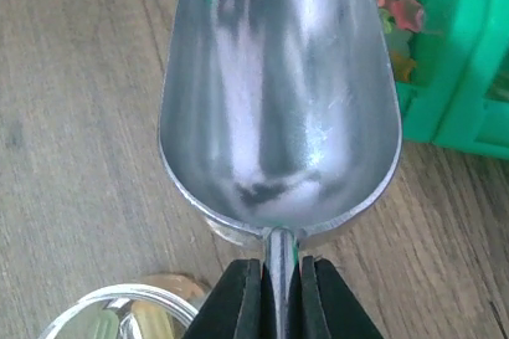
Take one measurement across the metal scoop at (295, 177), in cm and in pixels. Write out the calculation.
Actual span: about 4.7 cm
Endpoints: (171, 177), (390, 177)
Span in pixels = 390 - 171 = 219 px
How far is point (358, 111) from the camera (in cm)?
11.6
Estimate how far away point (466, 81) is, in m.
0.195
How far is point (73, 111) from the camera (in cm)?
27.0
